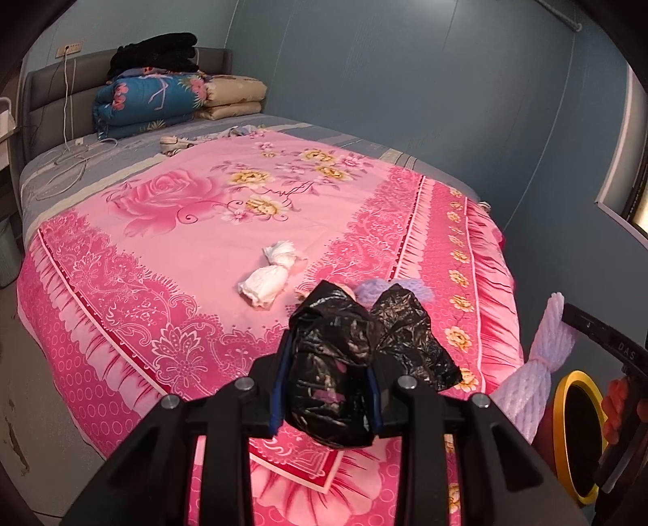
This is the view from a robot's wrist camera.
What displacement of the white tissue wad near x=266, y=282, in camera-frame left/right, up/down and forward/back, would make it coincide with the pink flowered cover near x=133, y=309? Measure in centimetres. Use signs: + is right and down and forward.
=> (-17.2, 3.6, -7.5)
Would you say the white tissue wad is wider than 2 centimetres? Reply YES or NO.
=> YES
